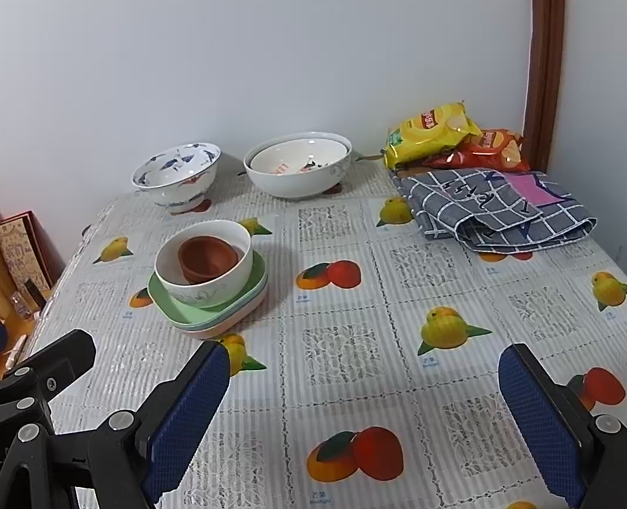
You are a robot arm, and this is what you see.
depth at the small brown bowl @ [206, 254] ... 438 mm
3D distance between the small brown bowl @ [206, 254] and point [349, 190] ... 301 mm
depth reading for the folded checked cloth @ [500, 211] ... 491 mm
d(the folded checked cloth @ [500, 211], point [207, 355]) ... 502 mm
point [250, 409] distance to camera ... 333 mm
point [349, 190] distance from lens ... 638 mm
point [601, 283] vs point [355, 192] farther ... point [355, 192]
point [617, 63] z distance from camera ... 405 mm
